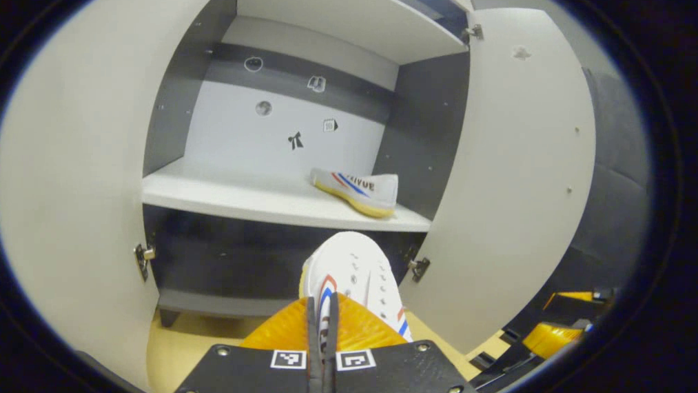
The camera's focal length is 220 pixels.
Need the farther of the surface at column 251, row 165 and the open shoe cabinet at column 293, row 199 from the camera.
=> The surface at column 251, row 165
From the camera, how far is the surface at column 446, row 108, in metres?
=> 0.444 m
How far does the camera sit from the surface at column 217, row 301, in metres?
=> 0.311 m
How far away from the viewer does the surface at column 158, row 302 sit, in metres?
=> 0.230 m
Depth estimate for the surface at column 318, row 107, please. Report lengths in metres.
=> 0.507 m
